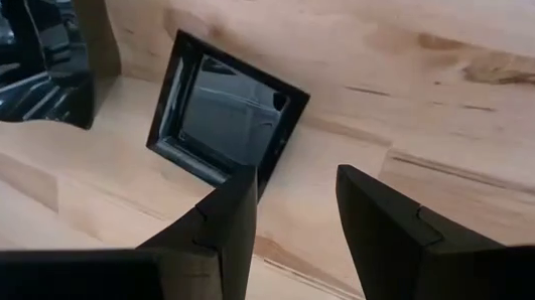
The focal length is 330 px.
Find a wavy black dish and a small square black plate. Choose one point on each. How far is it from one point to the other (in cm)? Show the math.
Wavy black dish: at (29, 48), depth ≈ 18.0 cm
Small square black plate: at (229, 110), depth ≈ 15.3 cm
Offset across the image ≈ 12.0 cm
Depth offset = 18.0 − 15.3 = 2.7 cm
Distance = √(offset across the image² + depth offset²) = √(12.0² + 2.7²) = 12.3 cm
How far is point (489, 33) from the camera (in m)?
0.114
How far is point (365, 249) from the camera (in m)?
0.082
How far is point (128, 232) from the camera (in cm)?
21.2
